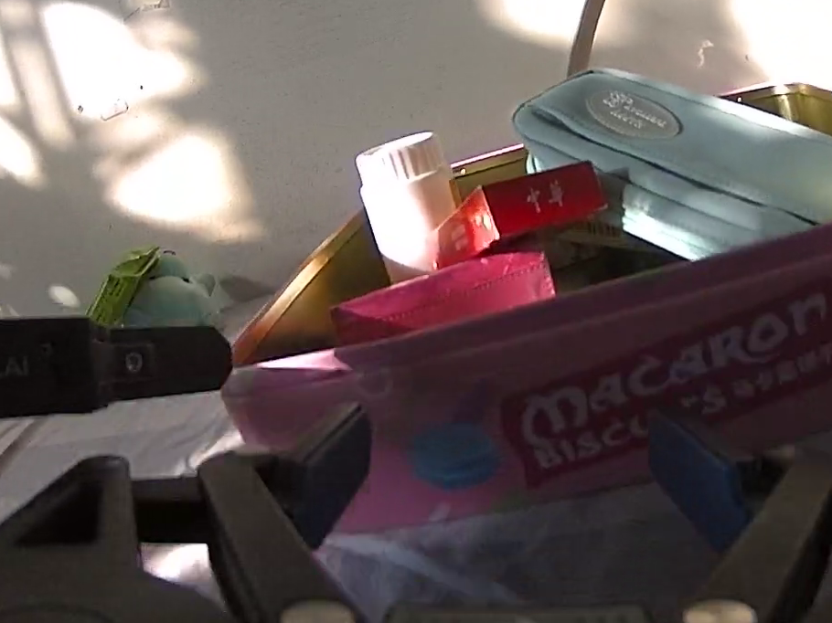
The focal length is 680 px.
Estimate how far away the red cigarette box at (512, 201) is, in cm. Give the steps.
Physical span ≈ 2.5 cm
Endpoints: (505, 180), (524, 236)
Span in pixels = √((524 − 505)² + (236 − 180)²) = 59 px
Distance from the camera = focal length × physical span / span in pixels = 680 × 2.5 / 59 = 28.8 cm
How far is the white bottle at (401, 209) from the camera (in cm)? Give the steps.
Physical span ≈ 4.8 cm
Endpoints: (368, 220), (453, 193)
Span in pixels = √((453 − 368)² + (220 − 193)²) = 89 px
Distance from the camera = focal length × physical span / span in pixels = 680 × 4.8 / 89 = 36.7 cm
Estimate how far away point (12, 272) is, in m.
0.593
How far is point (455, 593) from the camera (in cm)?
18.4
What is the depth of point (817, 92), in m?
0.397
